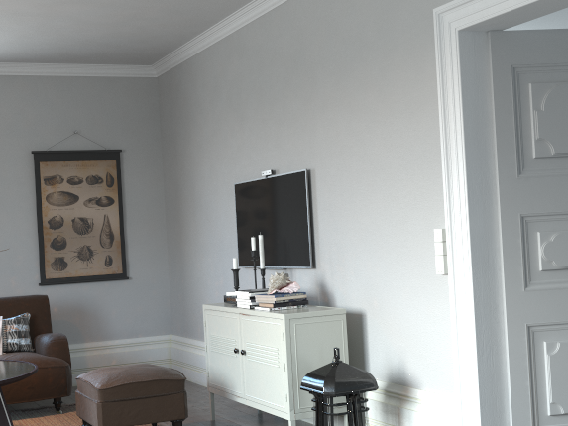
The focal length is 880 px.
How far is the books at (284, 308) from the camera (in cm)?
509.3
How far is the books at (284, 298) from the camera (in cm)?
507.9
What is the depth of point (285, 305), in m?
5.079
